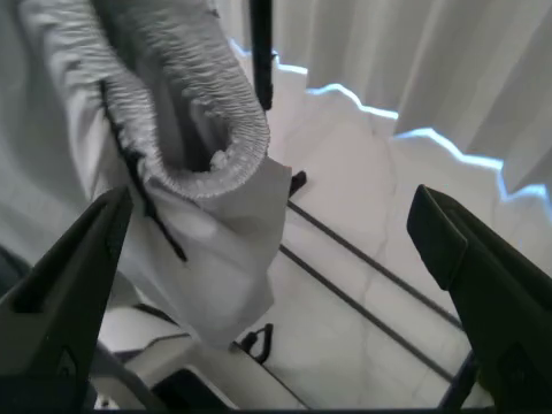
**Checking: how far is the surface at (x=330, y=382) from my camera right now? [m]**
0.98 metres

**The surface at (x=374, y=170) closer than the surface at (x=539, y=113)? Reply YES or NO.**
NO

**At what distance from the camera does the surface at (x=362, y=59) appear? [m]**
1.40 metres

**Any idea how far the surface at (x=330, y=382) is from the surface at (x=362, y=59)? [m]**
1.10 metres

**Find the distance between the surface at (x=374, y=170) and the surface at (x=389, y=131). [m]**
0.20 metres

